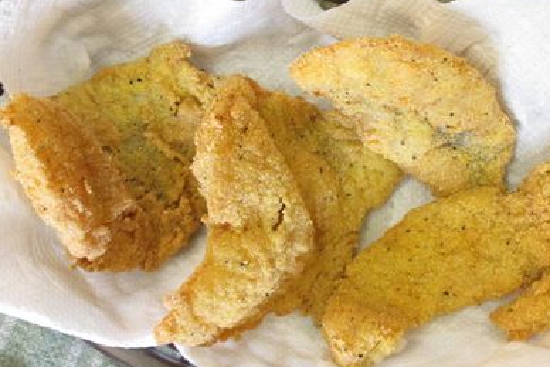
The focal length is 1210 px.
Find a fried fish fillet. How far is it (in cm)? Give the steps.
Location: (234, 194)
Edges: (220, 339), (313, 109)
Span in pixels = sqrt((313 - 220)^2 + (339 - 109)^2) = 248 px
Physical span ≈ 11.5 cm
Distance from the camera = focal length * physical span / span in pixels = 1210 * 11.5 / 248 = 56.1 cm
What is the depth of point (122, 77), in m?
0.596
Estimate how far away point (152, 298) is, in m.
0.578
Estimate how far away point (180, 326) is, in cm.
52.5
